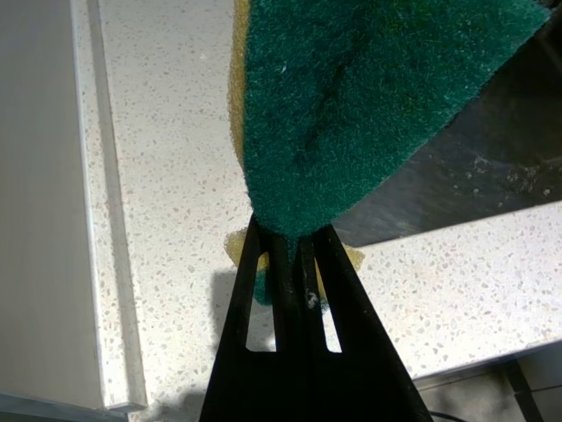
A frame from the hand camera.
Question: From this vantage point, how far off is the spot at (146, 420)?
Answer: 29.4 cm

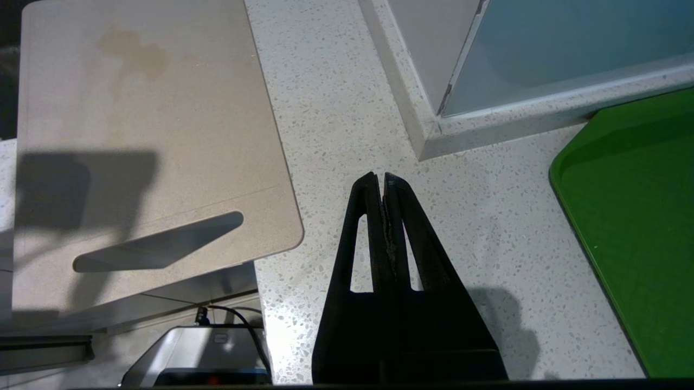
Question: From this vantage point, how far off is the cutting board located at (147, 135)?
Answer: 35.3 cm

